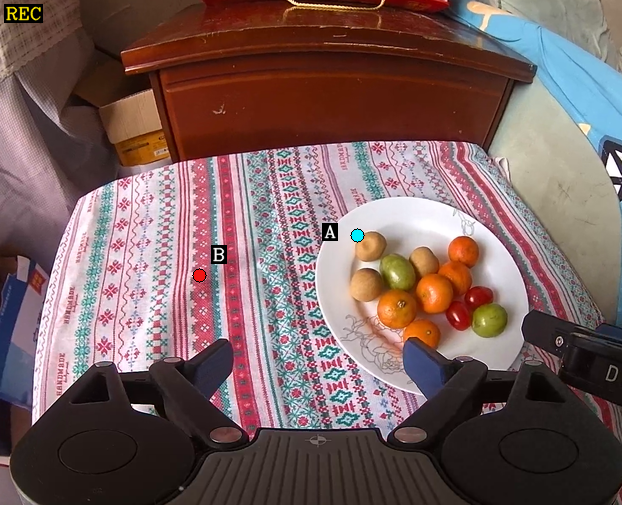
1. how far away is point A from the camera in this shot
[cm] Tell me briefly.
Looks like 29.4 cm.
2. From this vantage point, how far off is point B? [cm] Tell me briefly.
Somewhere near 26.7 cm.
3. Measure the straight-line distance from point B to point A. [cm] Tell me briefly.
Looks like 15.0 cm.
